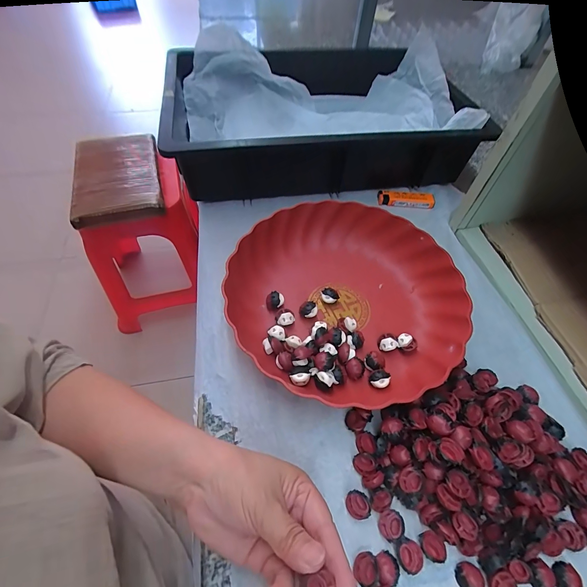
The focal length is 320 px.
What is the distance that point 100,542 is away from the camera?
208mm

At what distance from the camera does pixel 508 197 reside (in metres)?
0.410

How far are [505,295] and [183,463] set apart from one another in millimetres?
391

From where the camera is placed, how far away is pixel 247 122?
1.879ft

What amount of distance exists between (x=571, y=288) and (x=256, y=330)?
38.4 cm

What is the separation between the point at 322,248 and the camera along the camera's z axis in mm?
419

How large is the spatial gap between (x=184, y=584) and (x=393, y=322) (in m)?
0.346

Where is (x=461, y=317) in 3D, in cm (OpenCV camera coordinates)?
(16.7, 2.4, 31.7)

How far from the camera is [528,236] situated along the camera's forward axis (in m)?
0.432

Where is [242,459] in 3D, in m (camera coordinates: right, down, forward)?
(-0.038, 0.124, 0.239)

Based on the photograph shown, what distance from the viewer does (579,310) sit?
37.1cm

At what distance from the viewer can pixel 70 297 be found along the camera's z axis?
3.828 feet

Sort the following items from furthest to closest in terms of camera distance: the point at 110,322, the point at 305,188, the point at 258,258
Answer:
the point at 110,322
the point at 305,188
the point at 258,258

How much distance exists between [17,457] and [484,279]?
18.56 inches

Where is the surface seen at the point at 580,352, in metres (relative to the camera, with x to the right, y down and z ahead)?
(0.305, 0.063, 0.339)

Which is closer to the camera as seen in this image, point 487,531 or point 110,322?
point 487,531

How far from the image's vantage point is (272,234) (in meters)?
0.384

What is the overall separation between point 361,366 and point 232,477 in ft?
0.498

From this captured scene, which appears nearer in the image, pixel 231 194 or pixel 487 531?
pixel 487 531

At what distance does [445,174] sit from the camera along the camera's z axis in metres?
0.499

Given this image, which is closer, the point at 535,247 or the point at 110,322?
the point at 535,247

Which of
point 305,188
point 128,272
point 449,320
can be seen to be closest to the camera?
point 449,320

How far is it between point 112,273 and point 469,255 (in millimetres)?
1117
